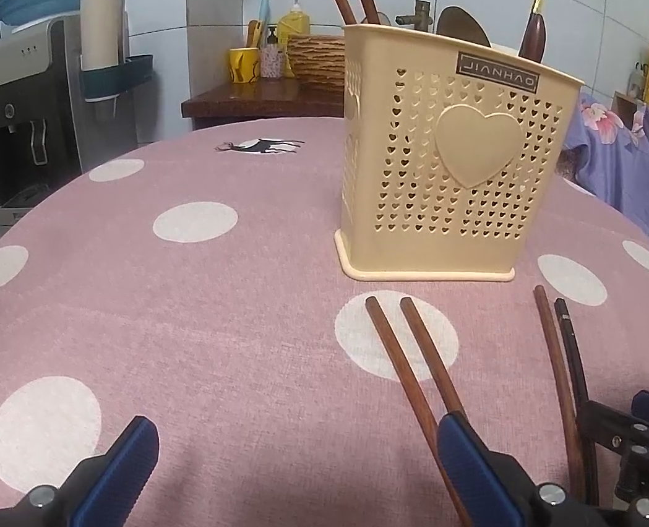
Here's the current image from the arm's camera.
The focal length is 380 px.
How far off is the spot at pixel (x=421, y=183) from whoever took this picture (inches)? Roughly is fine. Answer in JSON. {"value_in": 8}
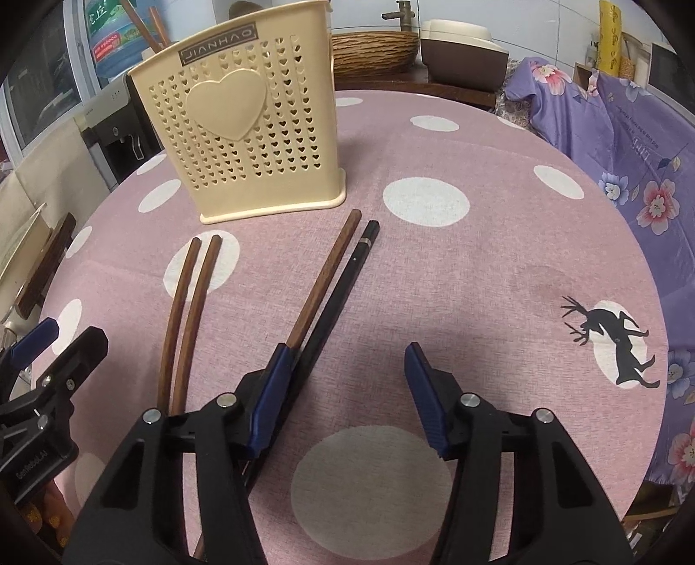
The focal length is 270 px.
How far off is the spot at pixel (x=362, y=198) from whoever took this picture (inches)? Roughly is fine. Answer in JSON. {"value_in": 8}
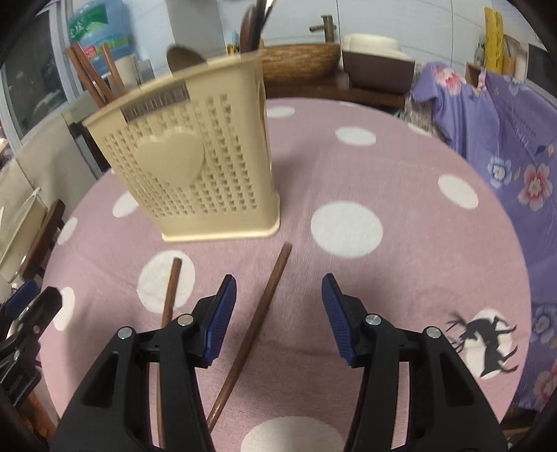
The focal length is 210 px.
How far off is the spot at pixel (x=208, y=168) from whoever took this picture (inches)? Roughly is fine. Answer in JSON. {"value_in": 6}
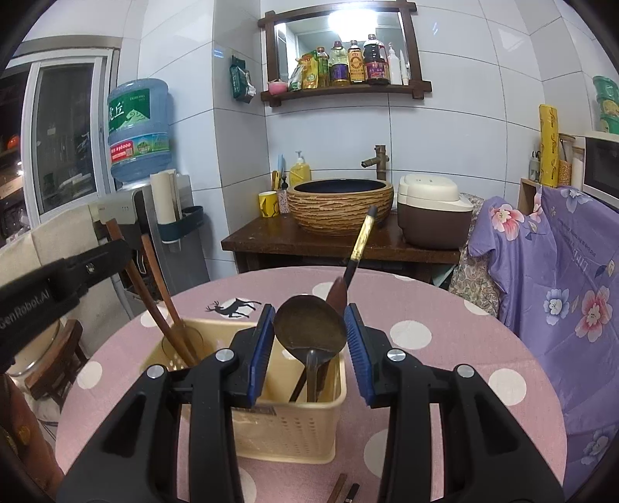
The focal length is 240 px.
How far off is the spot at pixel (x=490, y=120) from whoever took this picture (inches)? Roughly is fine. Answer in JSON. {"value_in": 29}
